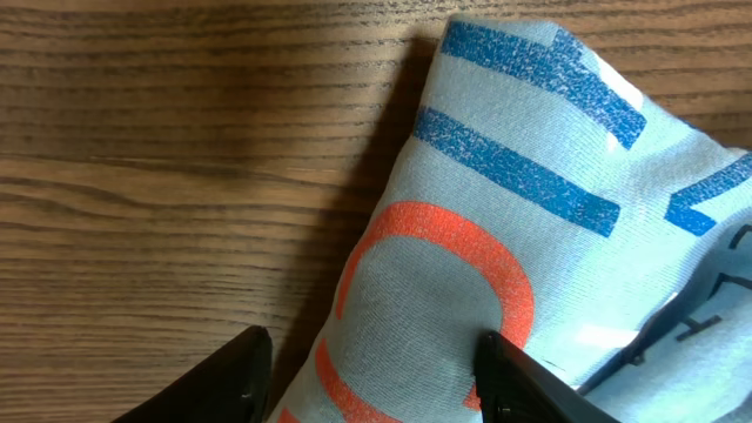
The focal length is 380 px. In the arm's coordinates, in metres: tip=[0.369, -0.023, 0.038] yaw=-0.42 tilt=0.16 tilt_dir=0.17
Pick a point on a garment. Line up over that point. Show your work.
Garment: at (562, 201)
Where the gripper would land: (371, 341)
Error right in the image ≈ 0.049 m
Error up in the image ≈ 0.034 m
Image right, in the arm's axes = (cos(yaw), sin(yaw)) = (cos(-0.42), sin(-0.42)) = (0.913, -0.408)
Image up, in the arm's axes = (-sin(yaw), cos(yaw)) = (0.408, 0.913)
Move = error right × image right + error up × image up = 0.049 × (0.913, -0.408) + 0.034 × (0.408, 0.913) = (0.059, 0.011) m
Goal = tip + move = (0.369, -0.023) + (0.059, 0.011) = (0.428, -0.012) m
Length of the move = √(0.059² + 0.011²) = 0.060 m
Already lined up (within 0.02 m)? 0.060 ≥ 0.02, so no
